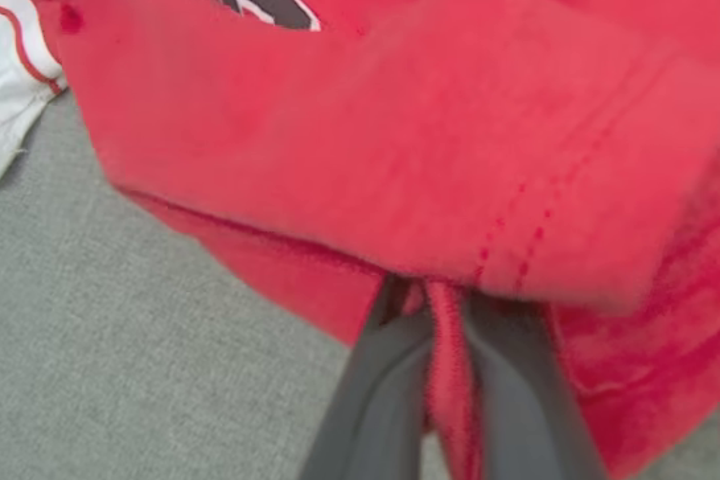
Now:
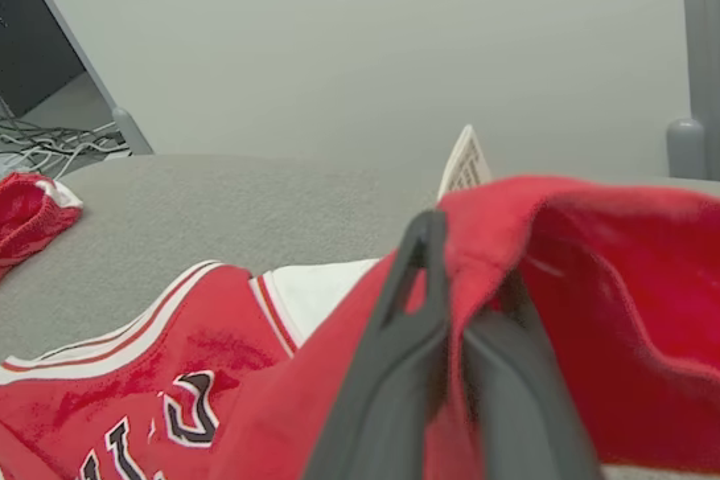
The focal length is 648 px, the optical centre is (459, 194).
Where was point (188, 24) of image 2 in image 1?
out of view
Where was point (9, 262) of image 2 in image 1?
out of view
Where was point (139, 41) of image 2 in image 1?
out of view
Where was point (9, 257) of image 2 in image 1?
out of view
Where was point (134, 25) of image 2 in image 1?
out of view
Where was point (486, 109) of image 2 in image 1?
out of view
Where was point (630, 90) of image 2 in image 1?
out of view
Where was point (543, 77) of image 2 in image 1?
out of view
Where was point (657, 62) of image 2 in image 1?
out of view
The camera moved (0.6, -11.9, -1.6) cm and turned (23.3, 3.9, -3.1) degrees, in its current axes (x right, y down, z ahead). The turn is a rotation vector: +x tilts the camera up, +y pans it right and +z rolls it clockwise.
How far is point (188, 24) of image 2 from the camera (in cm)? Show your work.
In image 1: out of view, so can't triangulate
Estimated depth ≈ 93.1 cm
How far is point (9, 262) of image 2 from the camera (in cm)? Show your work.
In image 1: out of view, so can't triangulate
Estimated depth ≈ 50.5 cm
